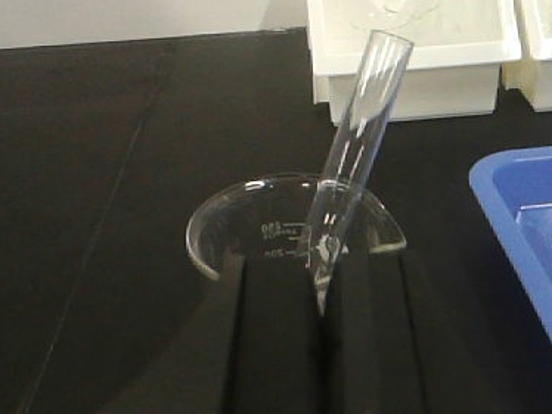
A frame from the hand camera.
Tell me the distance from the viewpoint to the spot at (543, 242).
=> 409 millimetres
Looking at this photo, what's the depth of the spot at (403, 310)?
=> 94 millimetres
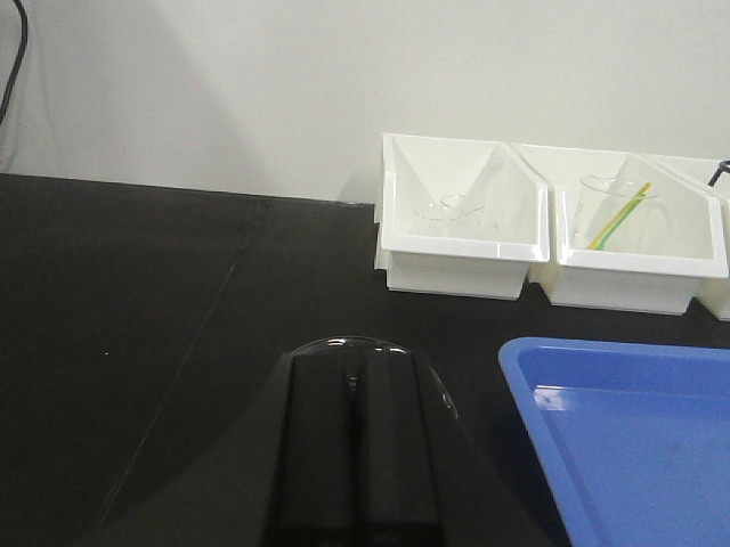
Tell me the distance from the viewpoint to the spot at (348, 462).
=> 81 millimetres
Looking at this photo, what's the depth of the spot at (447, 473)?
=> 76 millimetres
